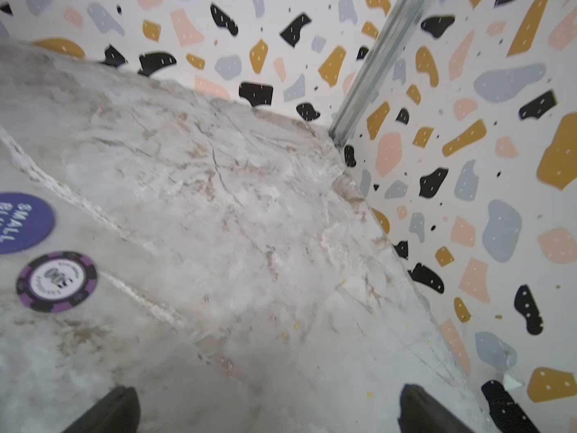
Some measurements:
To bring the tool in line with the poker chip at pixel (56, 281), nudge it left.
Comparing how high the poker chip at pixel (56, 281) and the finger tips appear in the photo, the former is higher.
